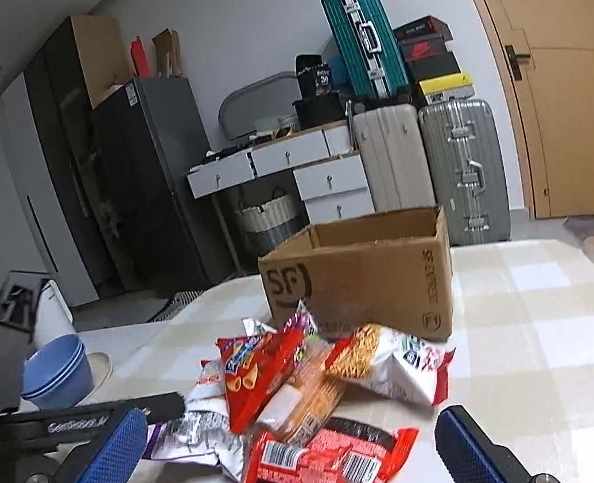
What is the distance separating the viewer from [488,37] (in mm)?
1690

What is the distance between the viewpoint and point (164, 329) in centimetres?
61.1

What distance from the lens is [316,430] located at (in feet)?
0.80

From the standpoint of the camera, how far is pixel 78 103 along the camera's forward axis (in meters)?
2.26

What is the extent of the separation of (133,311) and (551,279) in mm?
2614

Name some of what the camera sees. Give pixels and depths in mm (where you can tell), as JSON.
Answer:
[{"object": "wooden door", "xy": [561, 85]}, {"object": "open cardboard box", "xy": [366, 274], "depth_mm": 358}]

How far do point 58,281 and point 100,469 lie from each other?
3.84 meters

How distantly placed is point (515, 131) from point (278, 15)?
5.531ft

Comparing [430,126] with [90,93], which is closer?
[430,126]

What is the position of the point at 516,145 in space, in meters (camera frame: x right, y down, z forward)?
(1.361, -0.671, 1.869)

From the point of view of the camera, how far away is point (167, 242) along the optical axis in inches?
92.07

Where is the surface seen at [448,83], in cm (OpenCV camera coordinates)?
(76.9, -85.4, 159.0)

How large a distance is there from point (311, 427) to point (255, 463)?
5.4cm

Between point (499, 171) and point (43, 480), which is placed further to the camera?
point (499, 171)

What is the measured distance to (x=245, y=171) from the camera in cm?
196.3

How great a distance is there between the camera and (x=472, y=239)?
65.50 inches

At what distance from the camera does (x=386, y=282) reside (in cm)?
35.1

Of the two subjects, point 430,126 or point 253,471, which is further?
point 430,126
